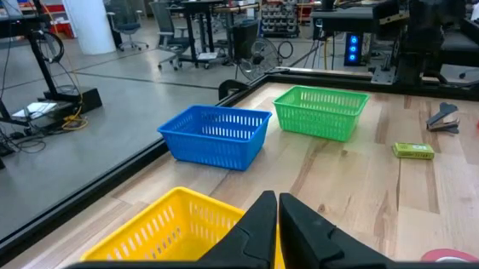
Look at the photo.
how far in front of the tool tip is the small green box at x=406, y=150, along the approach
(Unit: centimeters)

Around 25.5 centimeters to go.

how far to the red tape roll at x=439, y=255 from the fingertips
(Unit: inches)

roughly 8.4 inches

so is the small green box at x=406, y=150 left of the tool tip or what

no

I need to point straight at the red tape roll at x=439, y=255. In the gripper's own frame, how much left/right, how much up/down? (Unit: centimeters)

Move 15.4 centimeters right and 10.9 centimeters down.

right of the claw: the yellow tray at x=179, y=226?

no

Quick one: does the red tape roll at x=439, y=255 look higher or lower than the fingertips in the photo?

The red tape roll at x=439, y=255 is lower in the photo.

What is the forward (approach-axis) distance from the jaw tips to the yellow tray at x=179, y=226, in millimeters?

156 millimeters from the fingertips.

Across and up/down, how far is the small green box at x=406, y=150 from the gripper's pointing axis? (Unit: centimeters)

Shift 19.9 centimeters right and 6.5 centimeters down.

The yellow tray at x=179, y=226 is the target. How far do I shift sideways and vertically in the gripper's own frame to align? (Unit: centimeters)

Go 8.8 centimeters left and 11.8 centimeters down.

